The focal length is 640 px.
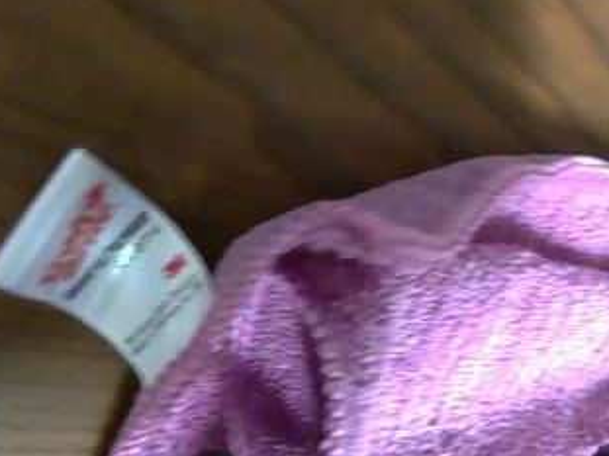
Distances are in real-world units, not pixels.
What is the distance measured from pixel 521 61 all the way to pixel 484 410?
0.271ft

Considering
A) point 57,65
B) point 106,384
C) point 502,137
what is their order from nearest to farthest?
point 57,65 < point 106,384 < point 502,137

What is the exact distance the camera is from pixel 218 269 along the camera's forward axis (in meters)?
0.117

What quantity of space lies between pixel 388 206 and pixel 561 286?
52 mm

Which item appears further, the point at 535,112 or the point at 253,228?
the point at 535,112

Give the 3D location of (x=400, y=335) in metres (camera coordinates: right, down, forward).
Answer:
(0.019, 0.021, 0.124)

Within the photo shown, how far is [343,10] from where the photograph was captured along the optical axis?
4.42 inches

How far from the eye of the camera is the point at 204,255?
0.116 m

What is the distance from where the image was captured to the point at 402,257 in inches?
4.63

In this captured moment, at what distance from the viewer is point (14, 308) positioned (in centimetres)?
10.2

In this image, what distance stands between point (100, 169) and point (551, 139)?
0.349 ft

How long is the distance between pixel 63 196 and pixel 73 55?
0.067 feet

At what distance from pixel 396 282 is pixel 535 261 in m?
0.040

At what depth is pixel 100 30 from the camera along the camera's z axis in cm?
9.5

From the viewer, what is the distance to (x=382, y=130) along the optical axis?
126 mm

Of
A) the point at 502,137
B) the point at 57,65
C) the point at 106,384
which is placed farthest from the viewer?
the point at 502,137

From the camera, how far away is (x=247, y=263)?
11.1 cm

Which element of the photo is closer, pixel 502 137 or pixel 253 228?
pixel 253 228

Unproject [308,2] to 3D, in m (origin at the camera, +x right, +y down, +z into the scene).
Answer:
(0.001, -0.038, 0.109)

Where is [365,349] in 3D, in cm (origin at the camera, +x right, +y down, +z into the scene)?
(1.2, 2.3, 12.1)

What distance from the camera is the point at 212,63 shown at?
104 millimetres

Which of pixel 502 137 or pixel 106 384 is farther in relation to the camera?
pixel 502 137

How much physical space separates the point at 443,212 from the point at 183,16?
0.190 ft
